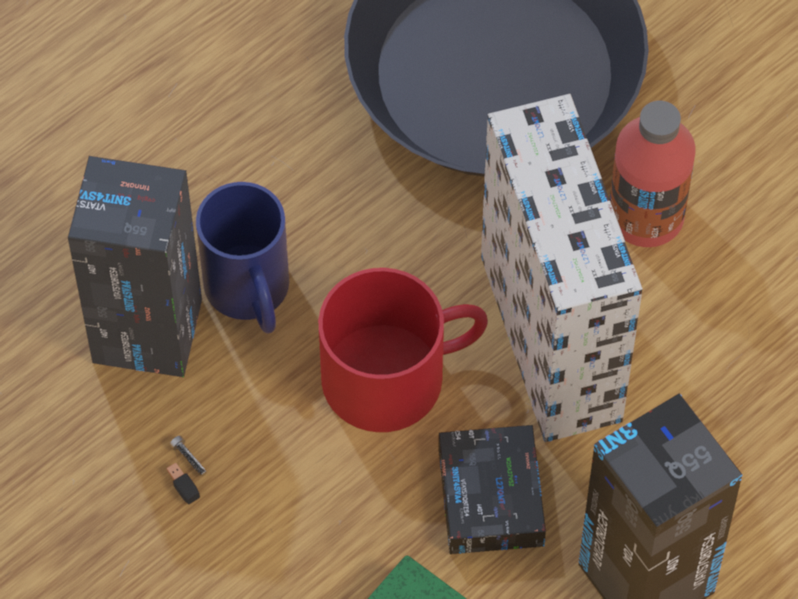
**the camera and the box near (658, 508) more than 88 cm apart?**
Yes.

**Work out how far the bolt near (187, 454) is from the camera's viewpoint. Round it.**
223 cm.

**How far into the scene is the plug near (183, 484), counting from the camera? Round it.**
222 cm.

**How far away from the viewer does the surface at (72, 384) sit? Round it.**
227 cm.

